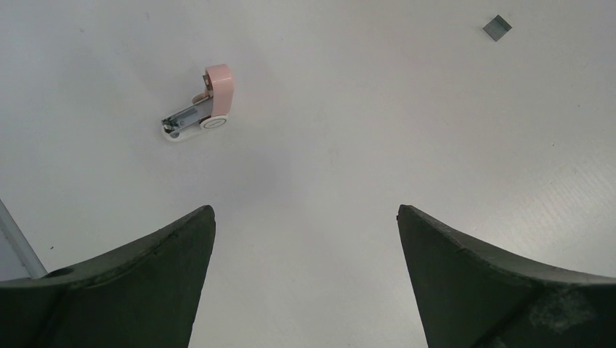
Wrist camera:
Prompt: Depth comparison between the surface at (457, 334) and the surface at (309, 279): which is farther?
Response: the surface at (309, 279)

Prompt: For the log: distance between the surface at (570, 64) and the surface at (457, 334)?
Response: about 27.8 centimeters

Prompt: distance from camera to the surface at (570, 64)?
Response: about 25.8 centimeters

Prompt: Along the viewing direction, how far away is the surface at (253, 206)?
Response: about 28.9 centimeters

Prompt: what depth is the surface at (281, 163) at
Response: about 28.7 centimeters

